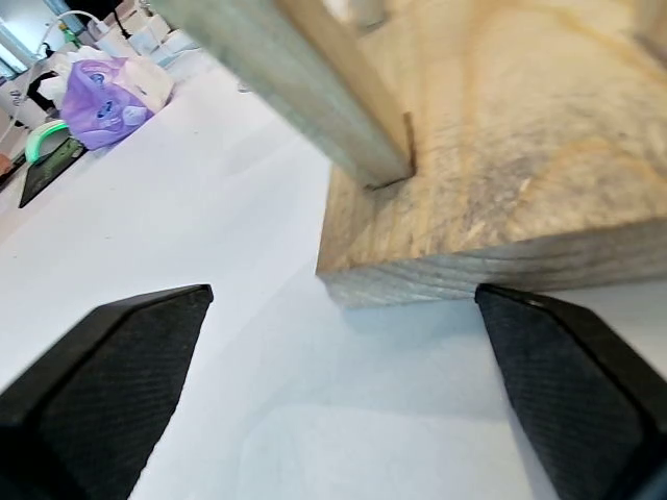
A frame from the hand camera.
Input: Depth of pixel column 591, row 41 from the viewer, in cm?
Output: 9.6 cm
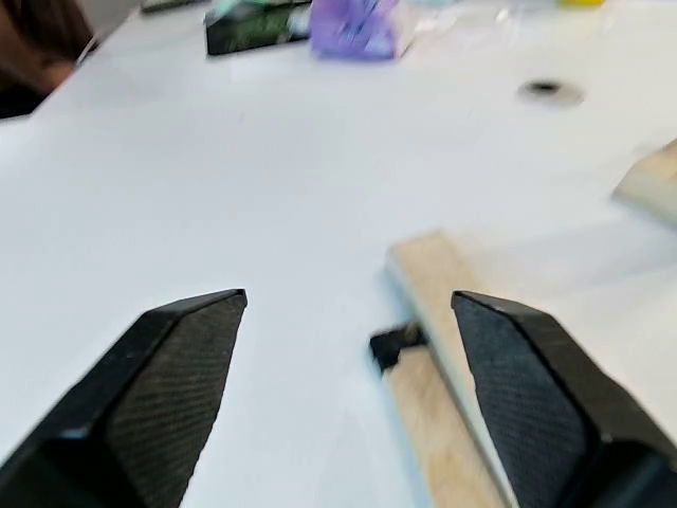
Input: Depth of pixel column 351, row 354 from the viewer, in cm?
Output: 16.0 cm
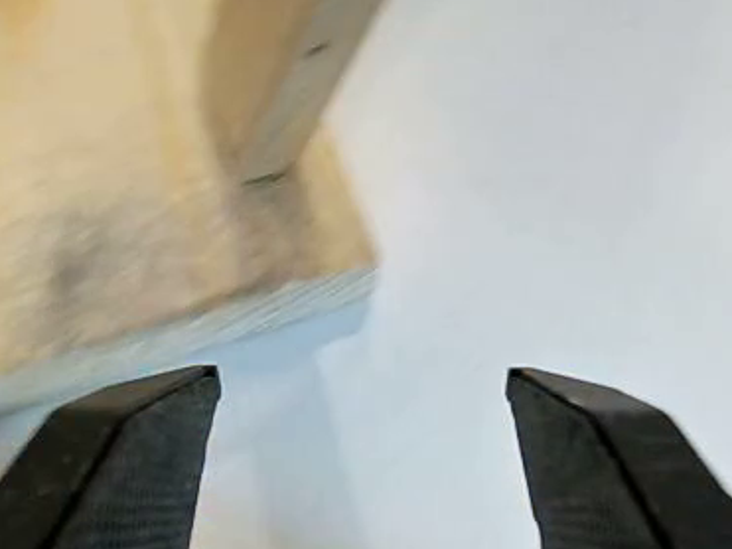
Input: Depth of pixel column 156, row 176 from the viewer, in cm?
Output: 14.7 cm
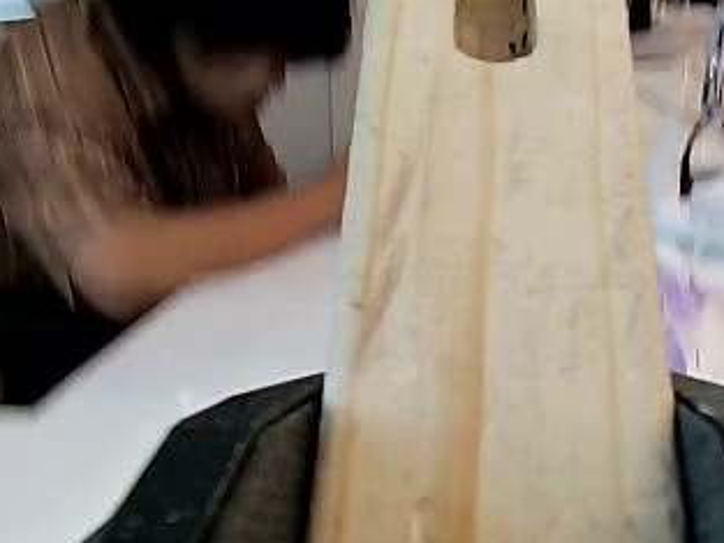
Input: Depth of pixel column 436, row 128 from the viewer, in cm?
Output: 9.6 cm
